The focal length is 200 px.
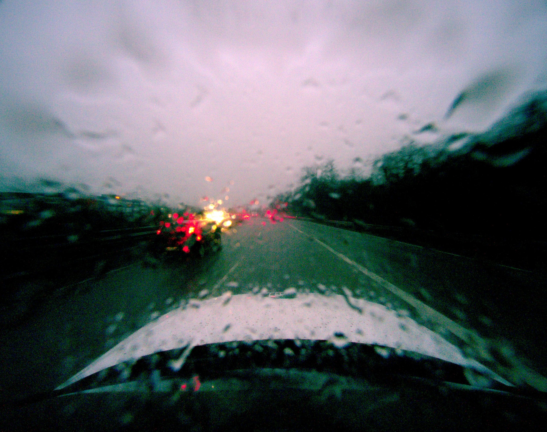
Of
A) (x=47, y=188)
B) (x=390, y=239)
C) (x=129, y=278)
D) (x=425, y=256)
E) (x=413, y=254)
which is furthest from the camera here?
(x=47, y=188)

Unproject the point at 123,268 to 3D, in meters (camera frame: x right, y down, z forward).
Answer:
(-4.18, 1.44, 5.58)

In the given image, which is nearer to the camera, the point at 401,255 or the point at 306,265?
the point at 306,265

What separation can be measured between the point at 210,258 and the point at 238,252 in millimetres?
1441

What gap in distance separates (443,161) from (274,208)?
6121 centimetres

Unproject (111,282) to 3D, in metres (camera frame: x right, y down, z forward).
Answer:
(-4.29, 1.72, 5.29)

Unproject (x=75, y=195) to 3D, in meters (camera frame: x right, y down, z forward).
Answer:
(-24.45, -2.35, 24.81)

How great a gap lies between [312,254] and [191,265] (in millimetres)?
4327

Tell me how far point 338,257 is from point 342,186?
29.5m

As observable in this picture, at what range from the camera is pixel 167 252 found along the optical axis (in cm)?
576

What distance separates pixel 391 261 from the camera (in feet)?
21.6

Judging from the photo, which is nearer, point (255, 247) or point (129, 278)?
point (129, 278)

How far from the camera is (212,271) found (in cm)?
580

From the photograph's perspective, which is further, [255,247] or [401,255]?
[255,247]

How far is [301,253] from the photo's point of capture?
26.4ft

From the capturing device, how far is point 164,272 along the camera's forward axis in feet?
18.3

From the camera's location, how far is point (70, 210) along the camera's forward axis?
2491 cm

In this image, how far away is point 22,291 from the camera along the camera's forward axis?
4.41 m

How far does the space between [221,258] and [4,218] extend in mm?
26197

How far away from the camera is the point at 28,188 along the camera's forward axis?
21.3 meters

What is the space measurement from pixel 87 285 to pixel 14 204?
27247 mm

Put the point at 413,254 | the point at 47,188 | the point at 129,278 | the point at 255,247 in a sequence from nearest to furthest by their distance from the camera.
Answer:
the point at 129,278 < the point at 413,254 < the point at 255,247 < the point at 47,188

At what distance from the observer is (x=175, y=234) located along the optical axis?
6.11 metres
